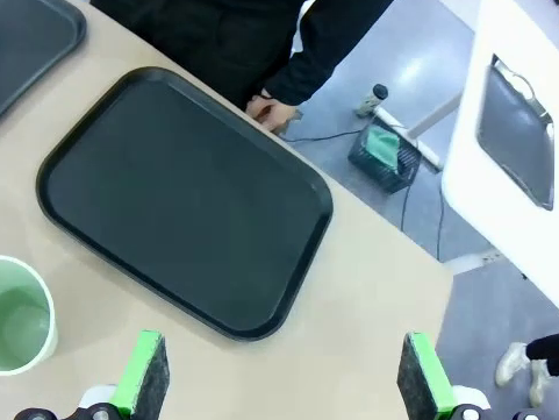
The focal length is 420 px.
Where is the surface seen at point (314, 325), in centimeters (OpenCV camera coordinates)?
(4.5, 14.8, 52.5)

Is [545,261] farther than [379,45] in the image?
No

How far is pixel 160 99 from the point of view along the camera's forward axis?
542mm

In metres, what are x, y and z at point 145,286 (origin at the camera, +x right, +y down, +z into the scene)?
(-0.147, 0.084, 0.441)

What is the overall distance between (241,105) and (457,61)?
240.4 cm

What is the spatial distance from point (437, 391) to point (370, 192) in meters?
1.738

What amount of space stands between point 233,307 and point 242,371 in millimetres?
77

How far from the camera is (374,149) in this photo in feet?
5.721

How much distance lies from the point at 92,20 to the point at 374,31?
2.058 metres

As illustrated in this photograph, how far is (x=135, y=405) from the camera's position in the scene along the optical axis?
92 mm

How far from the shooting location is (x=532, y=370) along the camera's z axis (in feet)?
5.915

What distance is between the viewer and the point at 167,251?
47.7 centimetres

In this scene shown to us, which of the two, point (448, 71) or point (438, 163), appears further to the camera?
point (448, 71)

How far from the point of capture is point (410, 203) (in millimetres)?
1883

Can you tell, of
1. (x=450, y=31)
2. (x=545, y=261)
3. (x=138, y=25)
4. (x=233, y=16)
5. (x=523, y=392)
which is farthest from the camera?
(x=450, y=31)

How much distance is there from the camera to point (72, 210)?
0.443 metres

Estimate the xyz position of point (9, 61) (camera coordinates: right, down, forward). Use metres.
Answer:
(-0.368, -0.204, 0.464)

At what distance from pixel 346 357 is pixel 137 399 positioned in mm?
474

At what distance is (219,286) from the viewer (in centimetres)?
48.8

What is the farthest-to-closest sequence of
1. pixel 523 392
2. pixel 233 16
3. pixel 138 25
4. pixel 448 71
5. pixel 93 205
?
pixel 448 71, pixel 523 392, pixel 138 25, pixel 233 16, pixel 93 205

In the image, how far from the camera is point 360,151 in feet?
5.710

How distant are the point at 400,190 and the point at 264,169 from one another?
1.426 meters

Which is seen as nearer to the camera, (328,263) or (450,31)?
(328,263)
